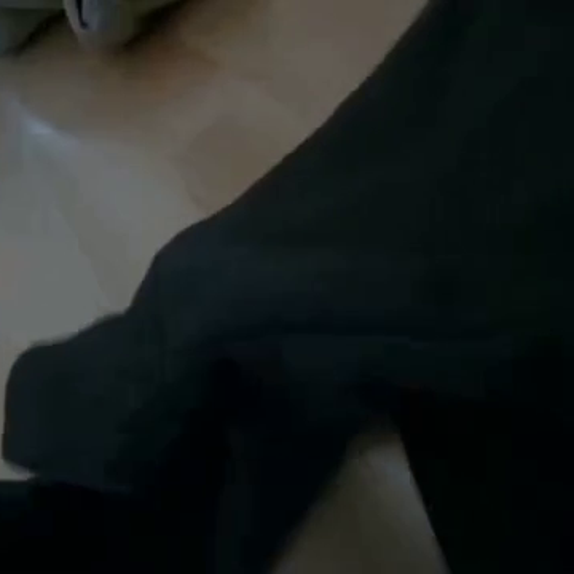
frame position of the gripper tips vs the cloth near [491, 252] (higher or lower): lower
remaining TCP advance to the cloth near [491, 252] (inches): 0.5
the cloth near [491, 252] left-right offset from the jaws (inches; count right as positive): 1.5
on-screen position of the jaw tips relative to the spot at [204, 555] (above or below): above
